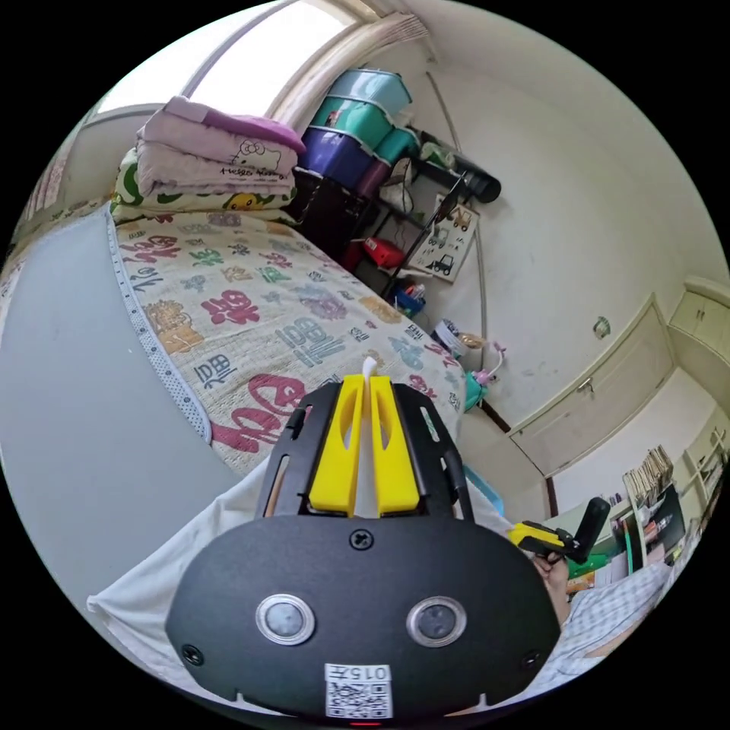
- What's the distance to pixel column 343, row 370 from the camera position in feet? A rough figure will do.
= 2
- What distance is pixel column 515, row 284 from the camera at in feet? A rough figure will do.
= 5
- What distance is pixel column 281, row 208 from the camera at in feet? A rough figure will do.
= 4
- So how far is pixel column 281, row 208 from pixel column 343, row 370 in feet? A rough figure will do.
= 5
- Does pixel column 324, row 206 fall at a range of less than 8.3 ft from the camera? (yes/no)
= yes
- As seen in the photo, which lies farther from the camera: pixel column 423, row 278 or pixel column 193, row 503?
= pixel column 423, row 278
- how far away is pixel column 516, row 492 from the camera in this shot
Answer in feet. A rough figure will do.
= 6
